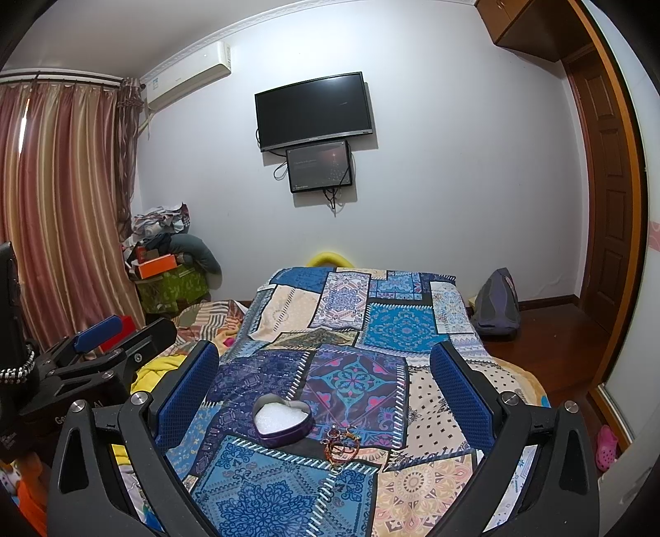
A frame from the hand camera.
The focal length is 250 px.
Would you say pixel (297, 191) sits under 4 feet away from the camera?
No.
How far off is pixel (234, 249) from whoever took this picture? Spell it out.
Six feet.
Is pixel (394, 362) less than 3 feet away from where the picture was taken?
Yes.
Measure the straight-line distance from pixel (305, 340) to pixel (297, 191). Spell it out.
Four feet.
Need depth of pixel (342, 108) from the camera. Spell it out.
Four feet.
